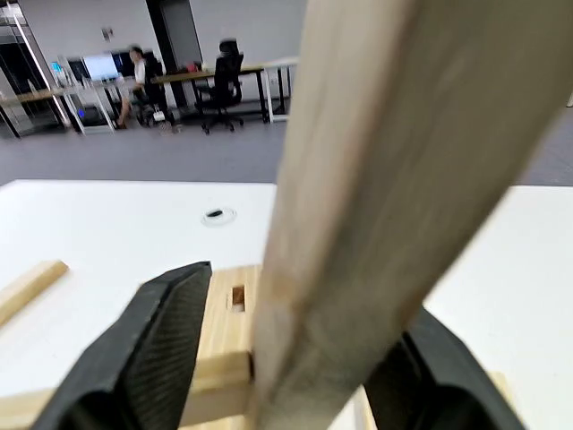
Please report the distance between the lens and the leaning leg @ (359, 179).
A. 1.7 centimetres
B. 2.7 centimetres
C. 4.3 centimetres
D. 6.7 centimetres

C

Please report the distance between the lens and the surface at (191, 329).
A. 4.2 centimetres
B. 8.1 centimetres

B

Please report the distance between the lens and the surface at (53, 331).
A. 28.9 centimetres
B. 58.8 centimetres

A

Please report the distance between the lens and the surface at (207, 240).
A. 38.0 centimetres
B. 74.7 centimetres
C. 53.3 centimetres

A

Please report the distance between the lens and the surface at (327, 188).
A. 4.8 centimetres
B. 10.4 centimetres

A

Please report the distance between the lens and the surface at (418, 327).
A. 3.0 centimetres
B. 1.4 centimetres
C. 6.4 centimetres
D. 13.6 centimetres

C

